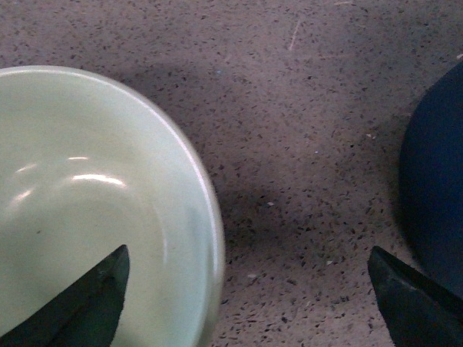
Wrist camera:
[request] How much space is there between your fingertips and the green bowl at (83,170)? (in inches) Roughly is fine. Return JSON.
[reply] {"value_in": 3}
